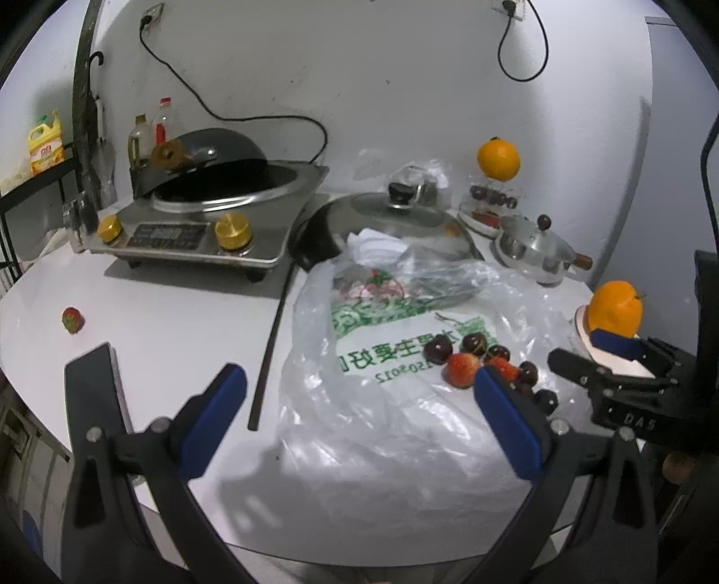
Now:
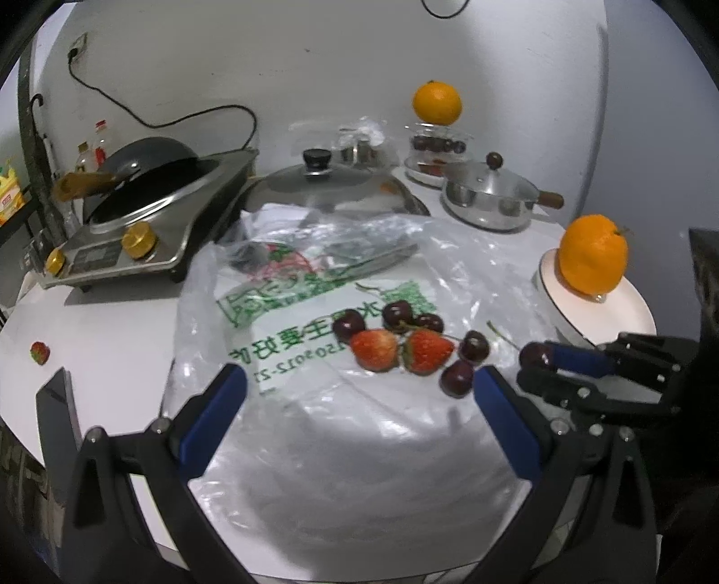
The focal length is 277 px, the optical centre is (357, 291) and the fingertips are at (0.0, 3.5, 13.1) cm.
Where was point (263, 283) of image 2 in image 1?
[355, 301]
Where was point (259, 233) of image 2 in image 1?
[364, 258]
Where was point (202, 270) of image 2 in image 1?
[324, 284]
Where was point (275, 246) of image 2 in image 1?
[377, 271]
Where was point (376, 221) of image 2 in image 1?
[465, 264]
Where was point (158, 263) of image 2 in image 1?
[255, 259]
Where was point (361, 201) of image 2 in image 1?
[426, 238]
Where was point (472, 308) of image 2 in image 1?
[528, 344]
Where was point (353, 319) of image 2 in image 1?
[443, 343]
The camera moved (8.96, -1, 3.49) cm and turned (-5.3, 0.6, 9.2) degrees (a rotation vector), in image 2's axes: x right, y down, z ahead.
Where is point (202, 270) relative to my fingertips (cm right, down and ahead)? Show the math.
In image 1: (324, 284)
Lens distortion: too large to triangulate
Depth ≈ 18.2 cm
Right of the camera ≈ -11.5 cm
Down from the camera ≈ -1.5 cm
Offset = (right, down, depth) - fingertips = (-11.5, -1.5, 18.2) - (0.0, 3.5, 13.1) = (-11.5, -5.0, 5.1) cm
Would closing now pinch that exact spot? no
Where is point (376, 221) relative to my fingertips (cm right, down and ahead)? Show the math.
In image 1: (465, 264)
Lens distortion: too large to triangulate
Depth ≈ 25.0 cm
Right of the camera = (x - centre x) * depth / focal length = (376 - 357) * 25.0 / 277 = 1.7 cm
Down from the camera = (y - centre y) * depth / focal length = (221 - 291) * 25.0 / 277 = -6.3 cm
Offset = (right, down, depth) - fingertips = (1.7, -6.3, 25.0) - (0.0, 3.5, 13.1) = (1.7, -9.8, 11.9) cm
Would closing now pinch that exact spot? no
